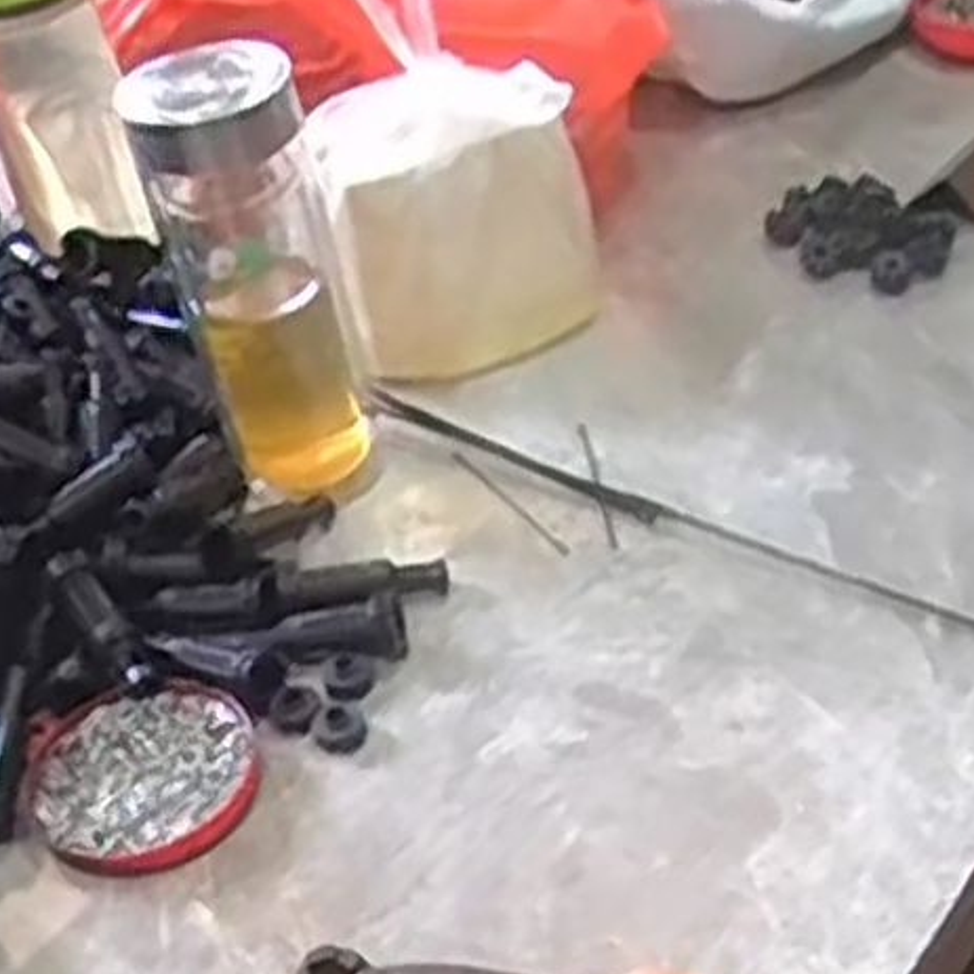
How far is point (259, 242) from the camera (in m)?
0.60
